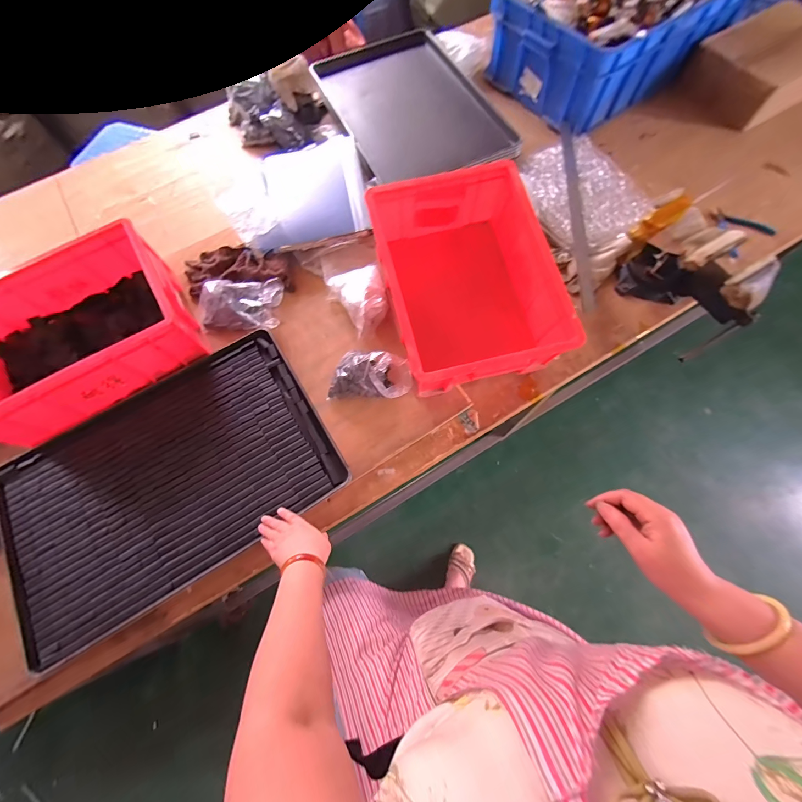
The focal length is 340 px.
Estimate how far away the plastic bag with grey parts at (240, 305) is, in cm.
75.8
